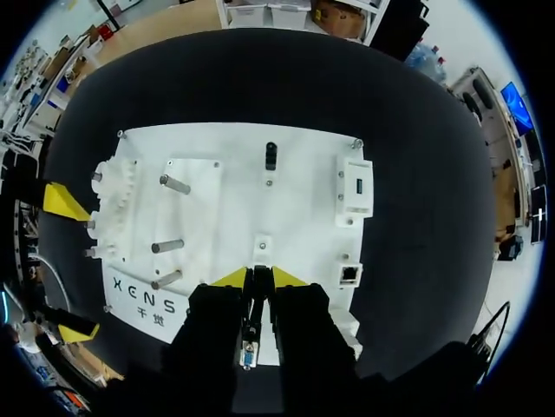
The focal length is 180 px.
Estimate the distance between the camera and the blue socket at pixel x=357, y=186. I need it in inches. Reply in plain English.
Answer: The z-distance from the camera to the blue socket at pixel x=357, y=186 is 5.5 in.
For my depth test, please say which of the dark square socket at pixel x=349, y=274 and pixel x=262, y=148 is the farther object. Reply in plain English.
Answer: Out of the dark square socket at pixel x=349, y=274 and pixel x=262, y=148, the one further from the camera is pixel x=262, y=148.
Report the depth value at pixel x=177, y=154. I need it in inches. Reply in plain English.
Answer: Along the camera's viewing axis, pixel x=177, y=154 is 6.5 in out.
how far the dark square socket at pixel x=349, y=274 from the blue socket at pixel x=357, y=186
I need it in inches. Reply in plain English.
Answer: The dark square socket at pixel x=349, y=274 and the blue socket at pixel x=357, y=186 sit about 2.9 in from each other.
